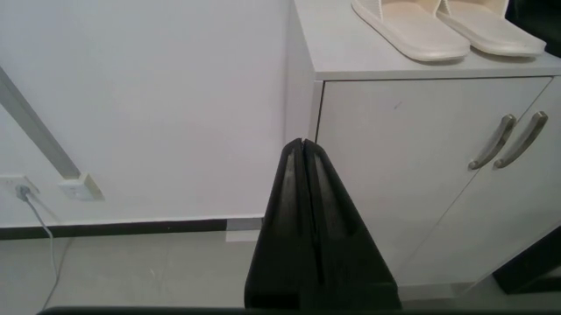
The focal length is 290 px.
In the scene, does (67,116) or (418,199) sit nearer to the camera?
(418,199)

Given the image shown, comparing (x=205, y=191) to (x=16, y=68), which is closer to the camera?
(x=16, y=68)

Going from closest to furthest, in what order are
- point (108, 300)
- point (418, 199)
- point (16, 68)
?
point (418, 199) < point (16, 68) < point (108, 300)

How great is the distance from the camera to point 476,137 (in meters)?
0.396

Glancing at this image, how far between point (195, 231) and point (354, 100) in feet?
2.931

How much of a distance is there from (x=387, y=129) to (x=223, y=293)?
0.811 m

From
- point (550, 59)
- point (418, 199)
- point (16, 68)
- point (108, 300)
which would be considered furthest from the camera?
point (108, 300)

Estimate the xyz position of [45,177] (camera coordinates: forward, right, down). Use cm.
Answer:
(82.4, -67.6, 4.4)

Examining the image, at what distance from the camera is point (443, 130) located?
0.380 m

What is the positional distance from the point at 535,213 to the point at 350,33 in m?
0.553

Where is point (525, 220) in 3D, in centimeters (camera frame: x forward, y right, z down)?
(59.3, 52.2, 12.5)

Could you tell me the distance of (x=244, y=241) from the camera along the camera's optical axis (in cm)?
105.5

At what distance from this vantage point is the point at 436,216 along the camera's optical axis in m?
0.546

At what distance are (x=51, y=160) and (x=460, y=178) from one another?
3.104ft

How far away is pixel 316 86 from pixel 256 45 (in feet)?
1.116

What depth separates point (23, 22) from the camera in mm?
539

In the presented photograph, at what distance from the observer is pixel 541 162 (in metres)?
0.453

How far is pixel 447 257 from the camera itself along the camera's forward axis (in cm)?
69.9

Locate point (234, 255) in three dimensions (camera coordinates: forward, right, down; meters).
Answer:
(1.020, -0.156, 0.336)

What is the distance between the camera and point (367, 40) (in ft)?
1.158

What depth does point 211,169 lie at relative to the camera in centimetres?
84.7

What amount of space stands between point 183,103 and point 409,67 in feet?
1.730

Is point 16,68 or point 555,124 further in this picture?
point 16,68
